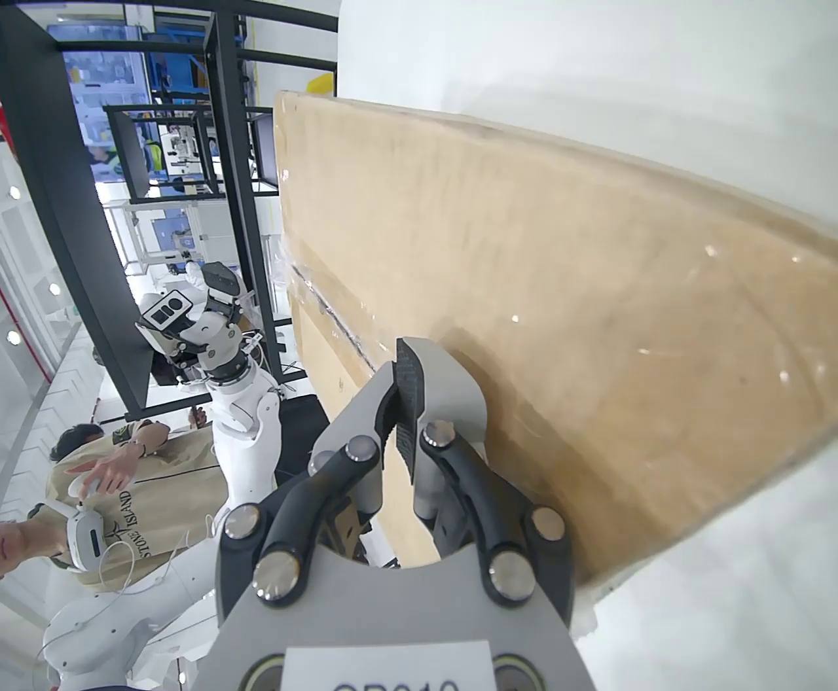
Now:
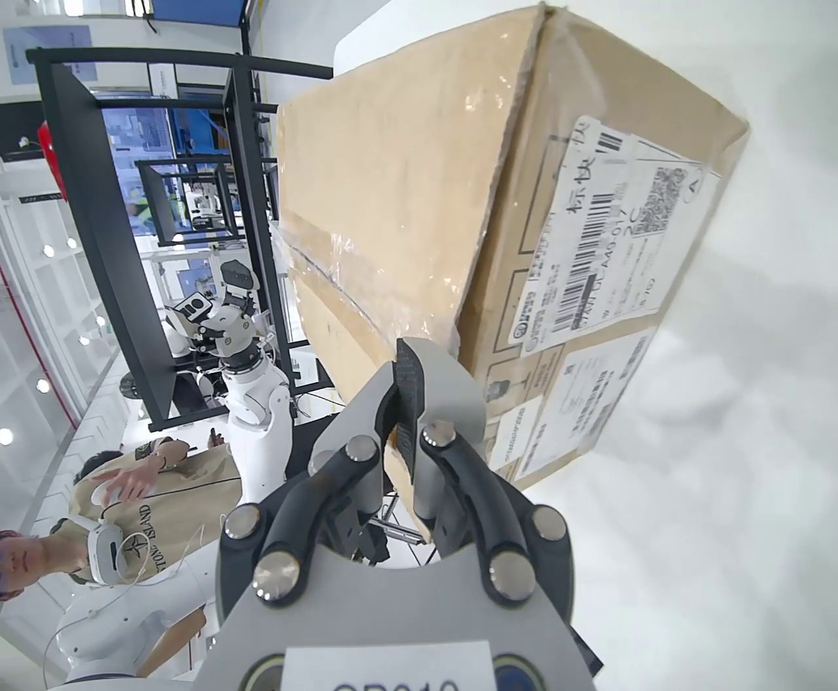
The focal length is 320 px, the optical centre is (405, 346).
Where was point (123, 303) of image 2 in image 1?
[89, 284]
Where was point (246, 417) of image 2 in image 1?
[232, 425]
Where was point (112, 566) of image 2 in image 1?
[93, 553]
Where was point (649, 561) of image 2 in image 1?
[661, 645]
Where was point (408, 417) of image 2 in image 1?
on the gripper
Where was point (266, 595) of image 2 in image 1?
on the gripper
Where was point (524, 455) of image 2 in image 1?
hidden
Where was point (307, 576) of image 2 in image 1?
on the gripper
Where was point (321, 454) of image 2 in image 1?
on the gripper
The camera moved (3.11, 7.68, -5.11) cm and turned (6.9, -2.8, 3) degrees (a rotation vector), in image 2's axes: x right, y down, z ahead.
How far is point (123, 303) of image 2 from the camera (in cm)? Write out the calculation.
Match in image 1: (89, 284)
Lens distortion: too large to triangulate
Depth ≈ 68.8 cm
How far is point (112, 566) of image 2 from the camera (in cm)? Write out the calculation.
Match in image 1: (93, 553)
Lens distortion: too large to triangulate
Depth ≈ 75.6 cm
